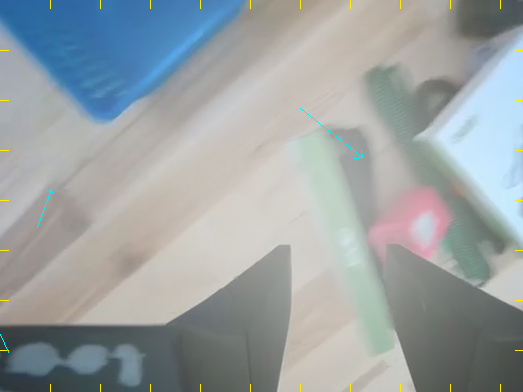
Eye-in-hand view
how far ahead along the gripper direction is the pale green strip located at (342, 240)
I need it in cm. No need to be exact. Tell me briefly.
Something like 5 centimeters.
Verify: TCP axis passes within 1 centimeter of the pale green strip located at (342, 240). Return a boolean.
false
